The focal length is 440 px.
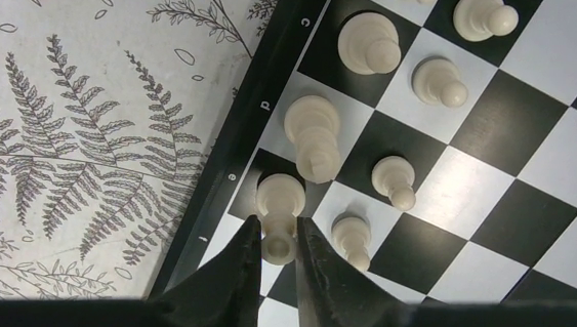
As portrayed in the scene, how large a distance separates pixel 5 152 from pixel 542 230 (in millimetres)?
226

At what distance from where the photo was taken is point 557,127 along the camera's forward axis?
0.535 ft

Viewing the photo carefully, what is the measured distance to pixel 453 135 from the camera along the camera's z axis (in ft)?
0.54

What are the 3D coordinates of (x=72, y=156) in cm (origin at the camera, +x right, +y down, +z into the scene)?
(-9.1, -0.3, 18.6)

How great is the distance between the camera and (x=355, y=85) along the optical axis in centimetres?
15.7

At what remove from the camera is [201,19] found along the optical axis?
0.16 metres

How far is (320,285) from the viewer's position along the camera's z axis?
8.7 centimetres

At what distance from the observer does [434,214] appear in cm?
17.7

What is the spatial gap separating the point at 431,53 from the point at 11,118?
165 mm

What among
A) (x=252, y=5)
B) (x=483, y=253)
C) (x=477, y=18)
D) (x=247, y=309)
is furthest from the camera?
(x=483, y=253)

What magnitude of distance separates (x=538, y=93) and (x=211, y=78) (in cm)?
12.0

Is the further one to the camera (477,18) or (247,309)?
(477,18)

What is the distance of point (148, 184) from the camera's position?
19.1cm

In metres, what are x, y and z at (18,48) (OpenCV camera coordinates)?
(-0.103, -0.044, 0.168)

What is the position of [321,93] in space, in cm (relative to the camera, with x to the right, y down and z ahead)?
(1.2, -2.5, 15.8)

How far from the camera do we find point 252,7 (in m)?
0.16

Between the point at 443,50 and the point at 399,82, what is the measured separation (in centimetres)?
1.8

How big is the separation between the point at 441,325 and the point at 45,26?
0.588 feet

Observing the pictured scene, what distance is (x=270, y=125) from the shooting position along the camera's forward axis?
16.2 cm

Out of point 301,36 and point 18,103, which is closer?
point 301,36

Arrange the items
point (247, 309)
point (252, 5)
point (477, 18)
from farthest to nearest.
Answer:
1. point (252, 5)
2. point (477, 18)
3. point (247, 309)

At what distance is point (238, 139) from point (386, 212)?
65 millimetres
